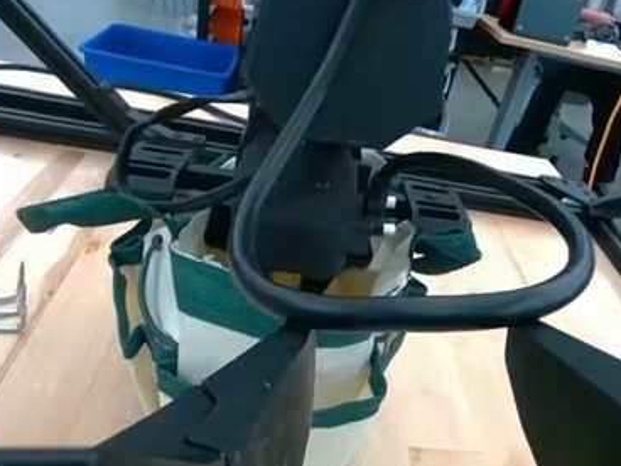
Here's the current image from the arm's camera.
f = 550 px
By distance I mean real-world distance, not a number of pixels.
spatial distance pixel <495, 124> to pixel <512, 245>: 208.7 centimeters
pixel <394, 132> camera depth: 17.6 centimeters
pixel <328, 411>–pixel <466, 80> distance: 384.2 centimeters
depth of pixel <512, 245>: 53.8 centimeters
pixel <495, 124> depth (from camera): 245.5 centimeters
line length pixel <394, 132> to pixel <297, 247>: 6.3 centimeters
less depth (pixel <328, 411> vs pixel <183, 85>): pixel <328, 411>
